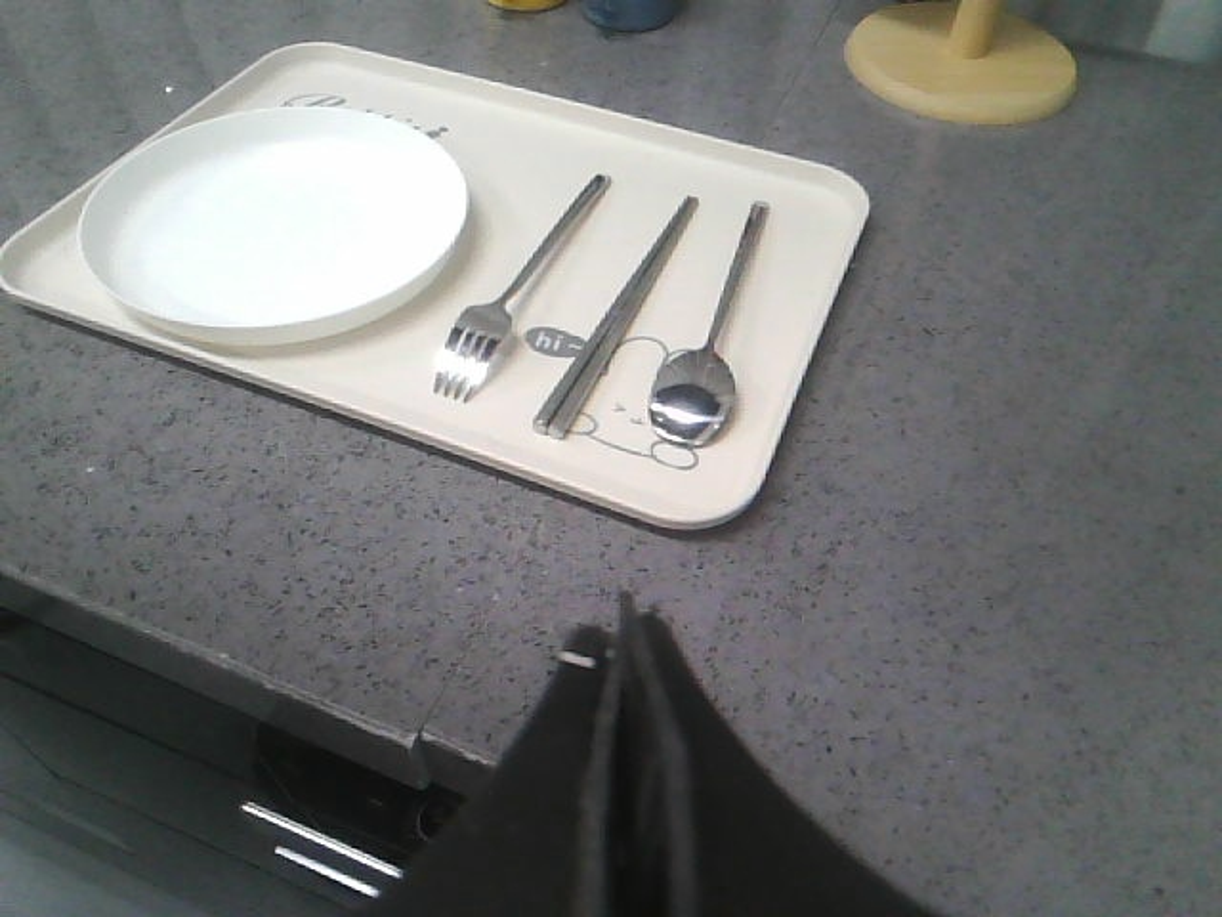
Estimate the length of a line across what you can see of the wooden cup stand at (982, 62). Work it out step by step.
Actual size ~ 14.6 cm
Edge pixels: (846, 62), (1074, 62)
Size in pixels = 1074 - 846 = 228 px
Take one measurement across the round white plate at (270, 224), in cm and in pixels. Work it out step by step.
Actual size ~ 18.2 cm
Edge pixels: (79, 239), (464, 213)
Size in pixels = sqrt((464 - 79)**2 + (239 - 213)**2) = 386 px
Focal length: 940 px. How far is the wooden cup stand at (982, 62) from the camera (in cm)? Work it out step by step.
Depth = focal length * actual size / size in pixels = 940 * 14.6 / 228 = 60.2 cm
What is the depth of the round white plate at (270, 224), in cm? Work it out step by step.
Depth = focal length * actual size / size in pixels = 940 * 18.2 / 386 = 44.3 cm
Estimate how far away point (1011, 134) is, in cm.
58.1
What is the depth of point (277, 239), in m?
0.48
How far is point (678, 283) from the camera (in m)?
0.47
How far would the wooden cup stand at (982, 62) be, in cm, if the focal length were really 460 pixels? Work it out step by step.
Depth = focal length * actual size / size in pixels = 460 * 14.6 / 228 = 29.5 cm
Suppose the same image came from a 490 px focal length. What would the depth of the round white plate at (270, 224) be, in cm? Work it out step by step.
Depth = focal length * actual size / size in pixels = 490 * 18.2 / 386 = 23.1 cm
